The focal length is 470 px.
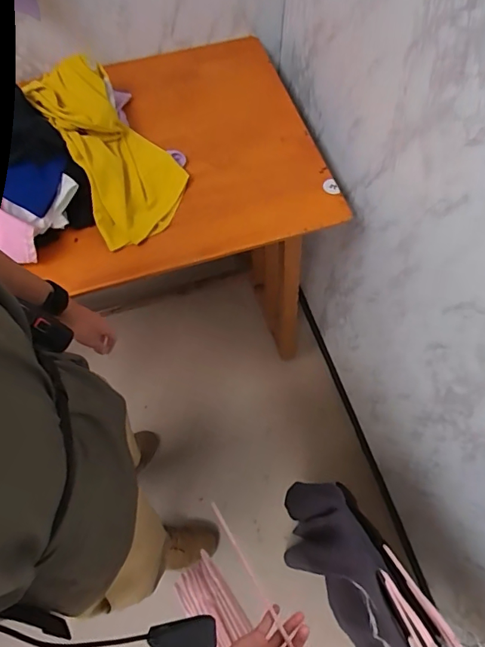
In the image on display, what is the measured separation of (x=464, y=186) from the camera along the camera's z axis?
684 mm

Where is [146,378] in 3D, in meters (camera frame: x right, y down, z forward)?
(-0.312, 0.178, 1.516)

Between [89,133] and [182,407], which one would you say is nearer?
[89,133]

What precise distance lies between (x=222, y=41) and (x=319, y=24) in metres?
0.260

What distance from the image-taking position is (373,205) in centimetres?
95.8

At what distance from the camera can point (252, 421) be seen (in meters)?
1.467

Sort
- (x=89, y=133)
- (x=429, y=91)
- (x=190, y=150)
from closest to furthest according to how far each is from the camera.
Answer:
(x=429, y=91) → (x=89, y=133) → (x=190, y=150)

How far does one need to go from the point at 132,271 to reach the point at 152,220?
0.107m

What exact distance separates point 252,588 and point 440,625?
0.702m

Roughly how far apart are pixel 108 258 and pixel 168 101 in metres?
0.425

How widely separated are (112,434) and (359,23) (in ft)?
2.648

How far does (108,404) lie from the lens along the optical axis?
0.599m

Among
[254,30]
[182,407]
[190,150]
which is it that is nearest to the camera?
[190,150]

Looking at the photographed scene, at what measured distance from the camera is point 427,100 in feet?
2.335

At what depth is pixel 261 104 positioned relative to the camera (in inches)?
40.53

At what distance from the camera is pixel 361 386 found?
4.272 ft

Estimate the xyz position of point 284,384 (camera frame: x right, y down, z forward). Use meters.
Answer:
(0.135, 0.199, 1.516)

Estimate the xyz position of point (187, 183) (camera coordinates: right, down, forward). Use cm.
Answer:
(-11.1, -28.4, 94.3)

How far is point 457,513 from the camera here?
0.970 metres

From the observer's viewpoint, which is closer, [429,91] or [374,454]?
[429,91]

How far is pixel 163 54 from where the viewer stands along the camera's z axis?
110.4cm

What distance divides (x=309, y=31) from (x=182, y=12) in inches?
11.32

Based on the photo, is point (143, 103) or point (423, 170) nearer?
point (423, 170)
